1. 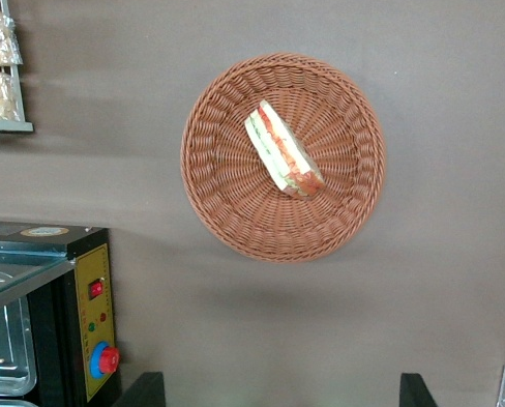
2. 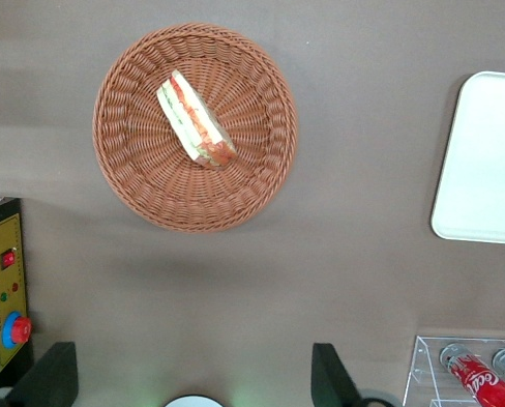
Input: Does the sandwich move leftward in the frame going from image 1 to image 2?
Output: yes
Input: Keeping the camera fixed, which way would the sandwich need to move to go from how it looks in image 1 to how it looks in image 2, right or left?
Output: left
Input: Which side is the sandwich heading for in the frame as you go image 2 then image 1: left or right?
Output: right
